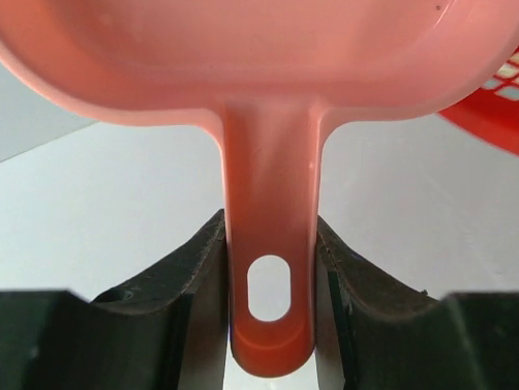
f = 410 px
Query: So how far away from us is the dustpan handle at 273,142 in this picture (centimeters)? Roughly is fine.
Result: Looks like 11 centimeters.
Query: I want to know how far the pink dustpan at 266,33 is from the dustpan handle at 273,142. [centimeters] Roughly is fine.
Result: About 3 centimeters, straight-line.
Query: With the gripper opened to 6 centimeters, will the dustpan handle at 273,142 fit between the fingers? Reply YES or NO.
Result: YES.
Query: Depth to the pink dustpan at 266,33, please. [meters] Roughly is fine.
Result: The pink dustpan at 266,33 sits about 0.12 meters away.
